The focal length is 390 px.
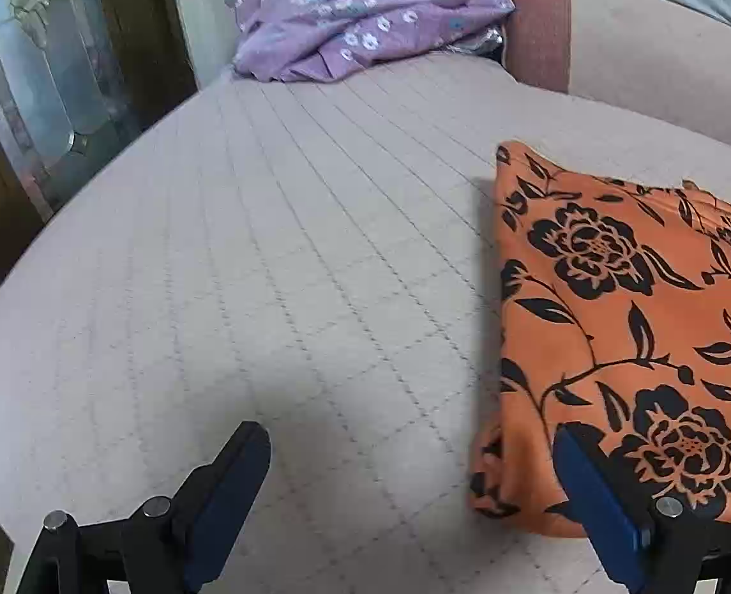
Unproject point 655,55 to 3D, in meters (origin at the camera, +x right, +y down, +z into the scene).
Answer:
(0.432, -0.391, 0.397)

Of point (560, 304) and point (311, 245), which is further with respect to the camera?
point (311, 245)

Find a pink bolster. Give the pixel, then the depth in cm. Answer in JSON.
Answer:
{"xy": [543, 27], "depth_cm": 45.2}

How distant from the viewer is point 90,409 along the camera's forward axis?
0.17m

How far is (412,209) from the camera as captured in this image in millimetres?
249

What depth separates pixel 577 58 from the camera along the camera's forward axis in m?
0.45

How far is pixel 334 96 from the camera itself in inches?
16.65

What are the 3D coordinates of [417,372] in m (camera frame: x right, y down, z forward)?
(0.022, 0.032, 0.167)

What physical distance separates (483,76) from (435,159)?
27.7 centimetres

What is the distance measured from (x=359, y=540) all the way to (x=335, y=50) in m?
0.57

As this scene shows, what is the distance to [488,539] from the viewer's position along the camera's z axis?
0.12m

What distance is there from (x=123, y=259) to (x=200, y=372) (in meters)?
0.14

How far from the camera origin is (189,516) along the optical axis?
0.222 feet

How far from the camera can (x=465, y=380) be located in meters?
0.16

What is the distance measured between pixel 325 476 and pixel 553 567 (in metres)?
0.09

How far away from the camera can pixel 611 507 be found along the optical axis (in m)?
0.06

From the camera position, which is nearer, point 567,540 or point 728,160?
point 567,540

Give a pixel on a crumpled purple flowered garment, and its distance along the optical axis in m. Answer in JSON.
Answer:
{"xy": [371, 18], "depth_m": 0.493}

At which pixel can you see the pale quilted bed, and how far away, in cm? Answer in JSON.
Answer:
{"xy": [281, 276], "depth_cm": 21.7}

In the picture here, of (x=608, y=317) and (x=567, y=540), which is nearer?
(x=567, y=540)
